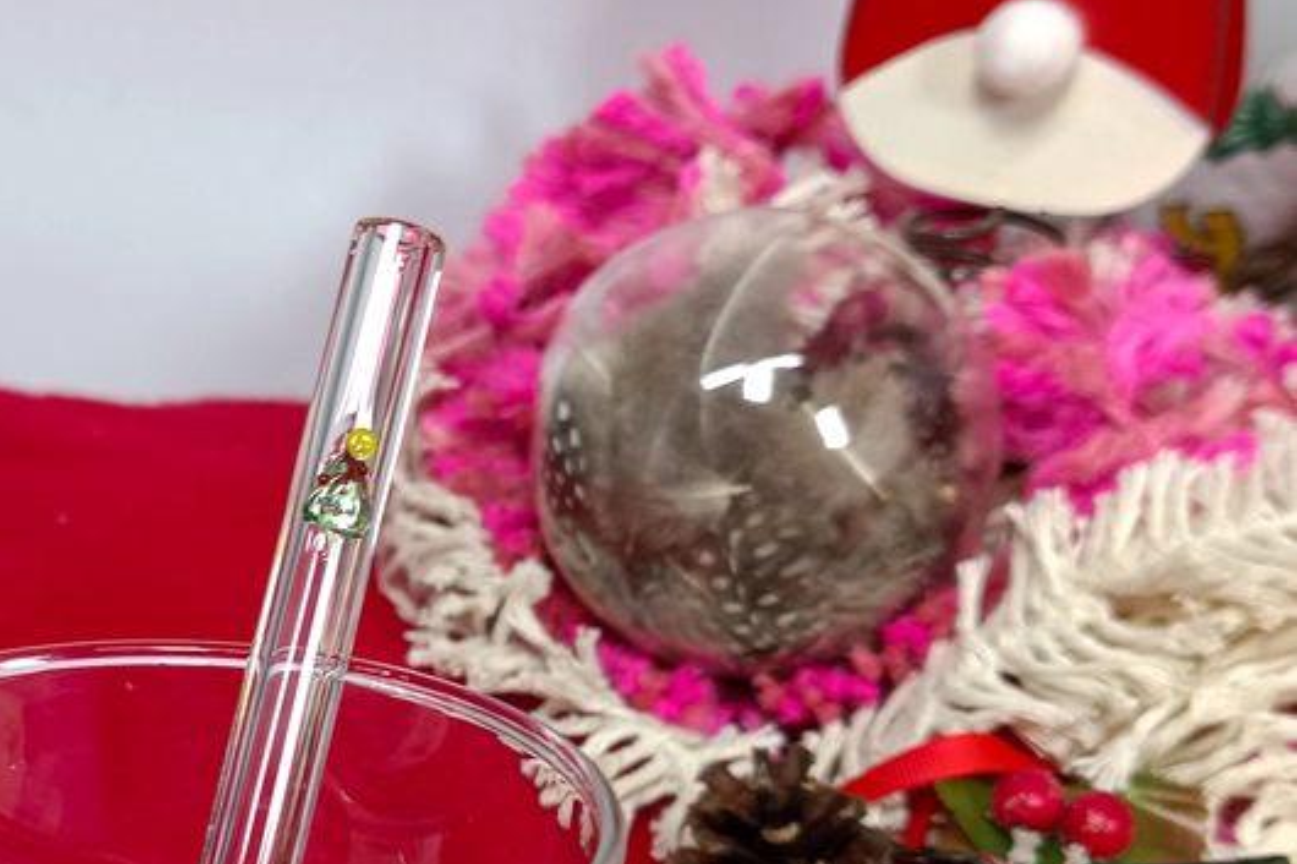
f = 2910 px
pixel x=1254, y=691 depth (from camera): 0.447 meters.
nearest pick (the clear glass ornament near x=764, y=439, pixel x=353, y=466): Pixel x=353, y=466.
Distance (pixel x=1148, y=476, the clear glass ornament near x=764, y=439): 0.062 meters.
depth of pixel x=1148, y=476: 0.463 meters.
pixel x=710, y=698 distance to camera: 0.501 meters.
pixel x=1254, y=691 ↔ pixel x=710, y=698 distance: 0.096 meters.
